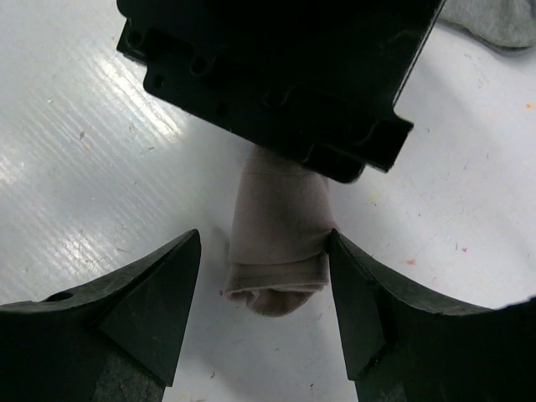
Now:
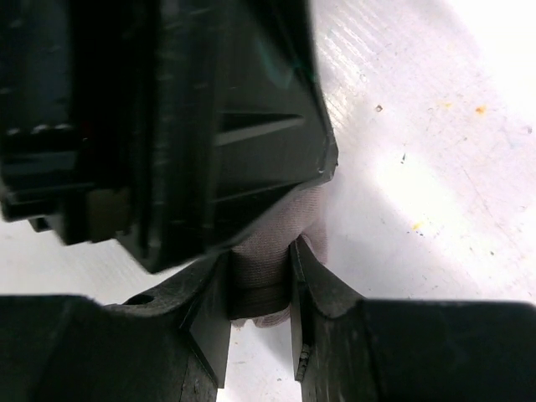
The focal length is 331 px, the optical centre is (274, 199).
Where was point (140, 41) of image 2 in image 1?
out of view
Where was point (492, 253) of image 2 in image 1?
[419, 214]
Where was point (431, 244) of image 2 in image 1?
[382, 211]
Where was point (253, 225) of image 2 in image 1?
moved
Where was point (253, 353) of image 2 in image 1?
[251, 328]
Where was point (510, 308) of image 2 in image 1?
on the gripper
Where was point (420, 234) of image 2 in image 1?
[374, 204]
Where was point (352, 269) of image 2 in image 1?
hidden
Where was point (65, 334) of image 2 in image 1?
on the gripper
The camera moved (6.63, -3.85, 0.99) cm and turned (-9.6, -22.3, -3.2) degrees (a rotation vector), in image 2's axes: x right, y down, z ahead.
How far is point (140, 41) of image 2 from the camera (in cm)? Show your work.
Match in image 1: out of view, so can't triangulate
Estimated depth ≈ 4.6 cm
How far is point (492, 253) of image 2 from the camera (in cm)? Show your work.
Match in image 1: (419, 214)
Lens distortion: small
Without the rotation = (419, 214) rotated by (9.6, 22.3, 3.2) degrees = (618, 169)
Disparity in x = 618 - 492 = 126 px
Pixels from centre = 618 - 274 = 344 px
Depth = (focal length * move right - pixels from centre * move ahead) / disparity = (331 * 6.63 - 344 * 0.99) / 126 = (2194.53 - 340.56) / 126 = 1853.97 / 126 = 14.7 cm
